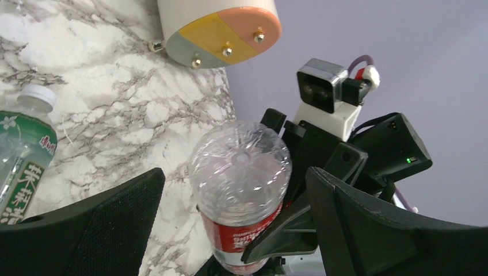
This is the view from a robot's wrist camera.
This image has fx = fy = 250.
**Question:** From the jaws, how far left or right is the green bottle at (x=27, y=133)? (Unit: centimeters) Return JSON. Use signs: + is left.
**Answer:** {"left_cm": 19.5}

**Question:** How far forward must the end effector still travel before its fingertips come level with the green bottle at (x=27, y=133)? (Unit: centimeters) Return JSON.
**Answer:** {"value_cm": 7.2}

